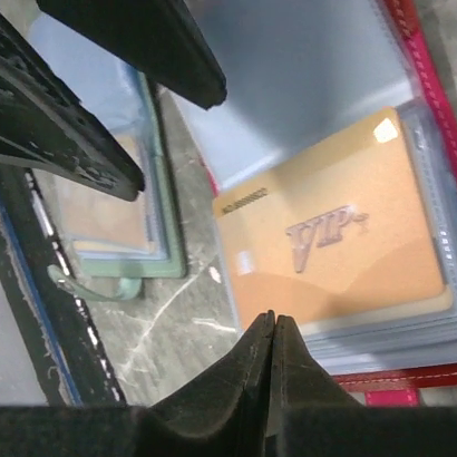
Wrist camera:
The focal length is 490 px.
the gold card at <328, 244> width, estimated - 5.7 cm
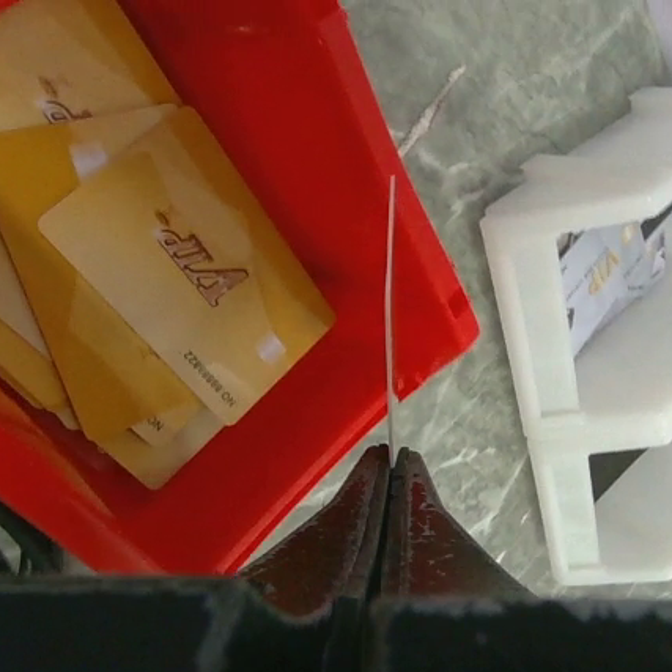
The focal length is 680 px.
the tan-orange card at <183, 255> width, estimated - 5.3 cm
